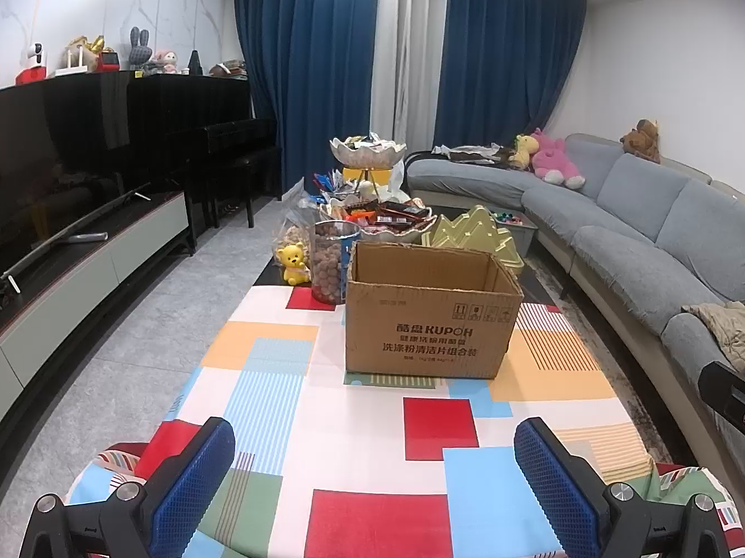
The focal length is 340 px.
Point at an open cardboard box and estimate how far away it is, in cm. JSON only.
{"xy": [429, 329], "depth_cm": 44.7}
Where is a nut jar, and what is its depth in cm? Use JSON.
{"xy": [332, 268], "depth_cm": 61.2}
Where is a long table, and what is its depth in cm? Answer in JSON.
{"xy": [379, 479], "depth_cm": 36.3}
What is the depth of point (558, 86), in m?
2.123
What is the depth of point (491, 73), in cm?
216.6
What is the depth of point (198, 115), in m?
1.713
